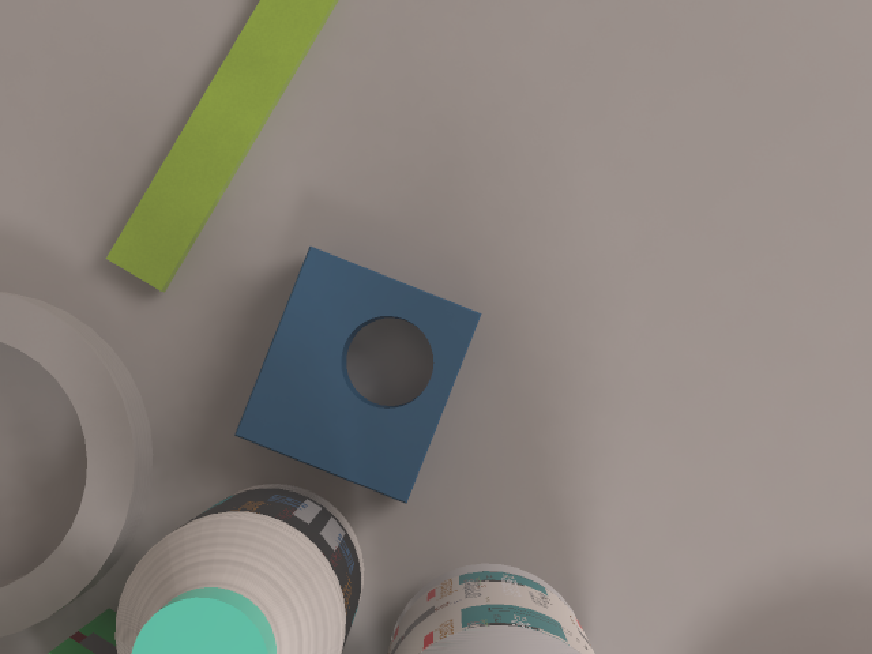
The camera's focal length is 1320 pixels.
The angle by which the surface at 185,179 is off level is 0°.
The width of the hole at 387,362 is 1.1 inches.
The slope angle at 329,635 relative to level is 59°.
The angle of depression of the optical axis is 89°.
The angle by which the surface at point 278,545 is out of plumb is 31°.
